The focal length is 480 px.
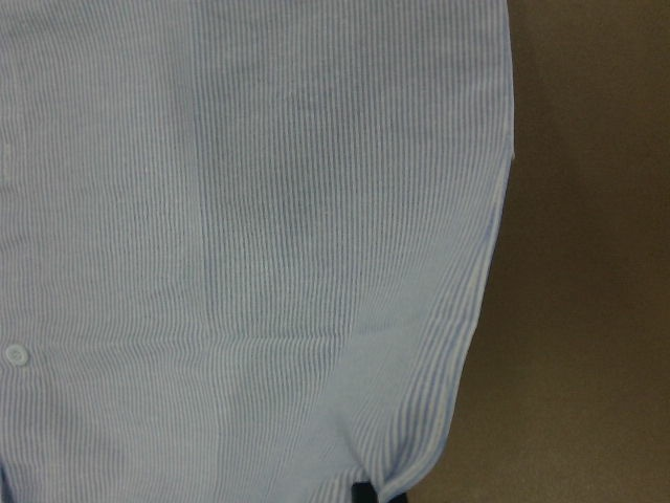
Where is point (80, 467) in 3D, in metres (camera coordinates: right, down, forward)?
(-0.133, 0.113, 0.251)

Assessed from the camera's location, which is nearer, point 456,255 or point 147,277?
point 456,255

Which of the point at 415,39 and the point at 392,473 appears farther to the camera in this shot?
the point at 415,39

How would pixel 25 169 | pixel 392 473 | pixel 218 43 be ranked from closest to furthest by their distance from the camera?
pixel 392 473, pixel 218 43, pixel 25 169

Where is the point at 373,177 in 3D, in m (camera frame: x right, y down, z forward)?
(0.017, -0.033, 0.223)

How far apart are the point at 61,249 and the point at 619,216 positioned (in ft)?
0.899

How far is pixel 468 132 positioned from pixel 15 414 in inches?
10.56

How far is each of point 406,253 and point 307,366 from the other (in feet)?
0.232

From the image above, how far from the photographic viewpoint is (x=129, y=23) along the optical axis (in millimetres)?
242

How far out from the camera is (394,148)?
0.221 m

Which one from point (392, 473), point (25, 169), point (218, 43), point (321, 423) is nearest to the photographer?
point (392, 473)

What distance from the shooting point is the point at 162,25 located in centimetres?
23.7

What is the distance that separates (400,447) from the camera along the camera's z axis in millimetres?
151

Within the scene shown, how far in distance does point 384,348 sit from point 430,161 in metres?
0.087

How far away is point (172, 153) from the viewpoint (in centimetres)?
23.8

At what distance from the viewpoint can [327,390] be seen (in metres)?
0.219

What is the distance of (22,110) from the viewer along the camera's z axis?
0.259 meters

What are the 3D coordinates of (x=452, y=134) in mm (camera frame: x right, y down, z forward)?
(53, -52, 219)

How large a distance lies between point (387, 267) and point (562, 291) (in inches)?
3.17

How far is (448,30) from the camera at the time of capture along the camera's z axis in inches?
8.43

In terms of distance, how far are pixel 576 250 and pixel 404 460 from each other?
0.129m

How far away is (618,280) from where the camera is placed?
0.217m
